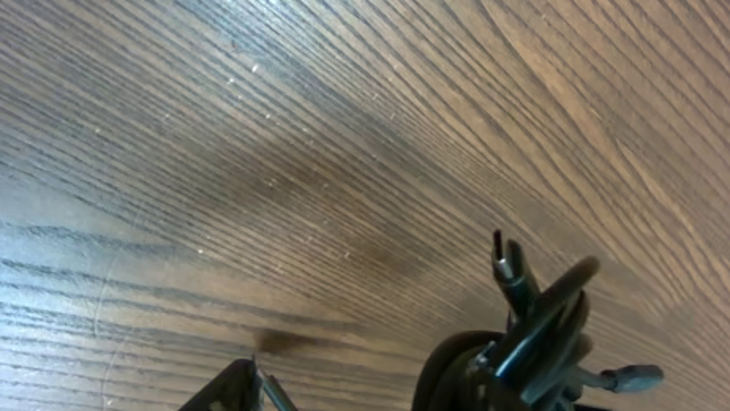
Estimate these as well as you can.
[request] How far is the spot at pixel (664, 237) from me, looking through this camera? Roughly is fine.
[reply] roughly 348 millimeters
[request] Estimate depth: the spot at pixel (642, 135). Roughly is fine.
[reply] roughly 301 millimeters
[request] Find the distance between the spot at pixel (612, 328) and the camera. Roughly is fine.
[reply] roughly 364 millimeters
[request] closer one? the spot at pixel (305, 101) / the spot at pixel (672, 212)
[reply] the spot at pixel (305, 101)
